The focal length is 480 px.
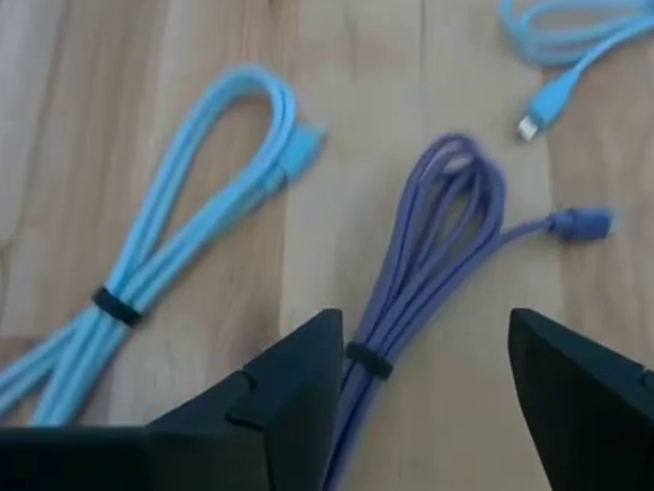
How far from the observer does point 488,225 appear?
142 mm

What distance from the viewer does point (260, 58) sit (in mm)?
165

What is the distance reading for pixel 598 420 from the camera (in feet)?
0.22

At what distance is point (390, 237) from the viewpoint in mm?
147

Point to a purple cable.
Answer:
[418, 253]

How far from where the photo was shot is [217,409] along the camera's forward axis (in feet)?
0.21

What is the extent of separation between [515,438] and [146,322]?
109 millimetres

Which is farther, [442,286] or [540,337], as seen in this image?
[442,286]

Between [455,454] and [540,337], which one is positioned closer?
[540,337]

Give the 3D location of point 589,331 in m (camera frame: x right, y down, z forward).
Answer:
(0.081, 0.026, 0.139)

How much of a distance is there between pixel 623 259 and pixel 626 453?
105 mm

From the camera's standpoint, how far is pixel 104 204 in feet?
0.49

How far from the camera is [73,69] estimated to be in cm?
16.3

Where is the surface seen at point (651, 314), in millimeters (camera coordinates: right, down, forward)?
(103, 22, 140)

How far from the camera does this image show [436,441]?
13.1 centimetres

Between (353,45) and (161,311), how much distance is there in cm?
10.7

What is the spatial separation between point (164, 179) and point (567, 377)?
0.400 feet
